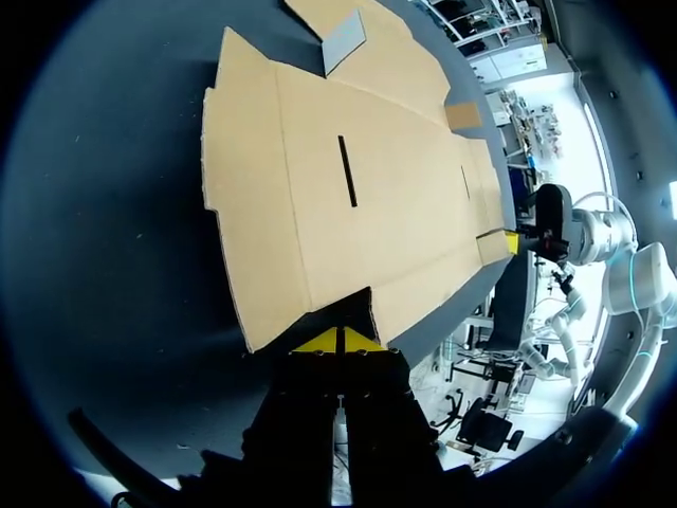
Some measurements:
Measured from the camera, the surface at (471, 307) sits behind the surface at (379, 123) by 10.4 centimeters.
The surface at (270, 260) lies at roughly 8.3 centimeters from the camera.
The image puts the surface at (214, 273) at a depth of 8.0 centimeters.
As far as I can tell, the surface at (490, 185) is 25.8 centimeters from the camera.
The distance between the lens and the surface at (442, 415) is 199.0 centimeters.
